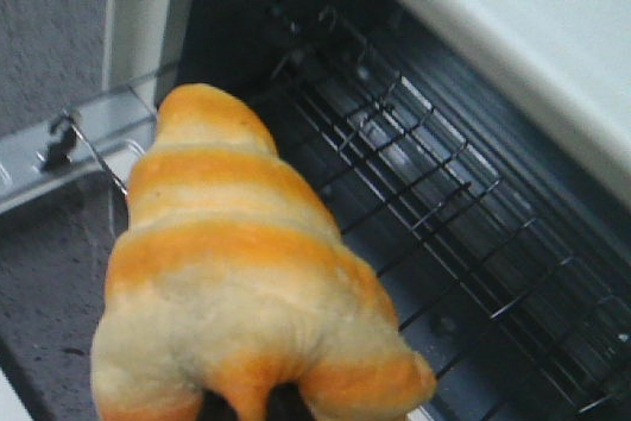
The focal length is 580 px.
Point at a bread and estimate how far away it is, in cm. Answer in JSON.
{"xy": [239, 296], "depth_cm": 10.4}
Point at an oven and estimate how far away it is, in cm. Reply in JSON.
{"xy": [466, 173], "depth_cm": 35.9}
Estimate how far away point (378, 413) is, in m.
0.117
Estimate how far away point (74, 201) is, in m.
0.291
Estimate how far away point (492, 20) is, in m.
0.154
